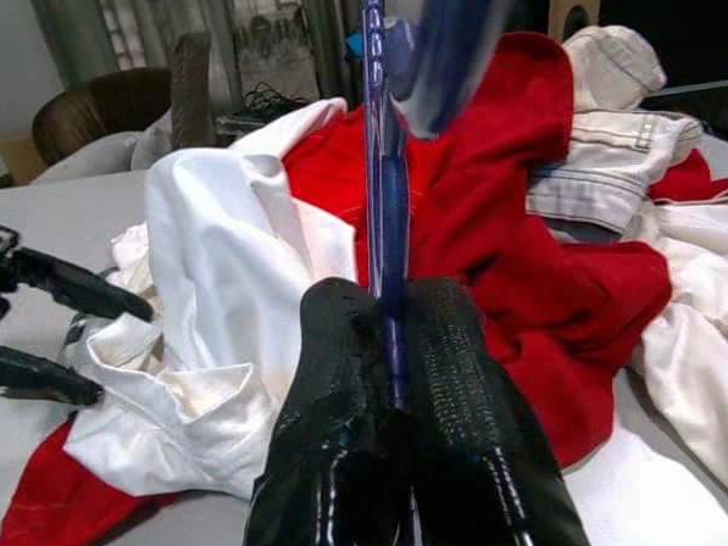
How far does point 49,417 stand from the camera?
31.0cm

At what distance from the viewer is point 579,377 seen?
0.838 ft

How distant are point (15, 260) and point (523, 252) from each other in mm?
290

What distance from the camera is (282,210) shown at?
0.27m

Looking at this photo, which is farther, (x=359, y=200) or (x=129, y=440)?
(x=359, y=200)

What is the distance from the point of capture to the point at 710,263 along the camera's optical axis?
319 mm

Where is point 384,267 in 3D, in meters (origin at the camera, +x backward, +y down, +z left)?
(-0.091, -0.001, -0.004)

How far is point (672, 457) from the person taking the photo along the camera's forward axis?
244mm

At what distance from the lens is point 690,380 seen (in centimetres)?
25.3

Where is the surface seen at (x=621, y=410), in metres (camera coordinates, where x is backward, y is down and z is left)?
(-0.272, 0.075, -0.140)

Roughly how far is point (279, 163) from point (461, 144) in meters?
0.13

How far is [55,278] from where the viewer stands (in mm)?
285

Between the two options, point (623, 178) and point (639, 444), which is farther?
point (623, 178)

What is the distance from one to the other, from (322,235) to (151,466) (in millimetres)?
148

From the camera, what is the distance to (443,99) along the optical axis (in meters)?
0.05

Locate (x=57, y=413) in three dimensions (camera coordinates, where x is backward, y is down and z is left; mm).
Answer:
(-309, 89, 194)

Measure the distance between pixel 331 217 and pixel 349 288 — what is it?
21.1 cm

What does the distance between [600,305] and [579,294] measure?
11 mm

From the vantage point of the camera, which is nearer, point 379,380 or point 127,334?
point 379,380

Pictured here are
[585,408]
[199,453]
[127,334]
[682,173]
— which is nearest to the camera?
[199,453]

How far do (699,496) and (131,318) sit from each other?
304 millimetres

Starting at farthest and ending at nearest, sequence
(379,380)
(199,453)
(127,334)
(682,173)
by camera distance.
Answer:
(682,173) > (127,334) > (199,453) > (379,380)

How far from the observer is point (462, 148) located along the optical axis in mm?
334
